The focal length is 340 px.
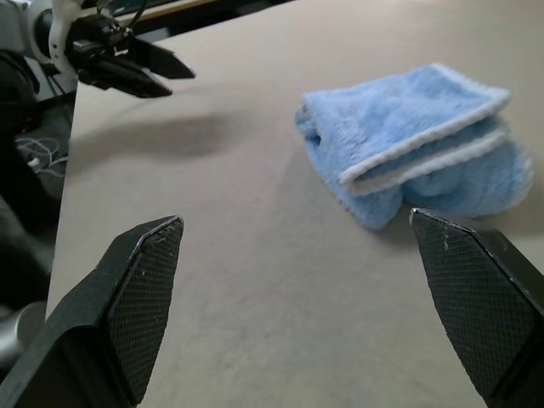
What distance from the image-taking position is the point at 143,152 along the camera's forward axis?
1.116ft

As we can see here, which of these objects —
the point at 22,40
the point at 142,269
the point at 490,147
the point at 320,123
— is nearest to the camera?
the point at 142,269

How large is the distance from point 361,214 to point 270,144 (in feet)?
0.413

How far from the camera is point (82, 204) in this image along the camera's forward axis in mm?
295

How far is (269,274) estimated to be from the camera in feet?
0.665

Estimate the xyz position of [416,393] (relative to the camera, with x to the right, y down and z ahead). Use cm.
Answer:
(6.4, 8.1, 14.2)

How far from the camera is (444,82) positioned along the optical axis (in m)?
0.233

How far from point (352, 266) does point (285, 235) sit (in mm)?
49

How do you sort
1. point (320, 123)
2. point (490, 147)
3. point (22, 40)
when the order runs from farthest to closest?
1. point (22, 40)
2. point (320, 123)
3. point (490, 147)

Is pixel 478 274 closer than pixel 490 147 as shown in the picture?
Yes

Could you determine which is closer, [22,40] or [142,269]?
[142,269]

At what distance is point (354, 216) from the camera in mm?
223

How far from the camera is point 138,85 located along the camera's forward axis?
32.6 cm

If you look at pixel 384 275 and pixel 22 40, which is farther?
pixel 22 40

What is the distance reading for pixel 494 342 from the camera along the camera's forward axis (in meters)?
0.066

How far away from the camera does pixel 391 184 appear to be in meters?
0.189

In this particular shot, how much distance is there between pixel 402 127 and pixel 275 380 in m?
0.158

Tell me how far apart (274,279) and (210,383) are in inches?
2.57

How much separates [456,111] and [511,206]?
64 millimetres

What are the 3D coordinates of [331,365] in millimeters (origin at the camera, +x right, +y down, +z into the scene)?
(30, 77, 159)

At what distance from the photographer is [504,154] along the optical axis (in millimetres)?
191

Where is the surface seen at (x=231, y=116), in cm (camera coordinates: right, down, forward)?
(-3.9, -9.4, 36.1)

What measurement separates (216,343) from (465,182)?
16.9 cm
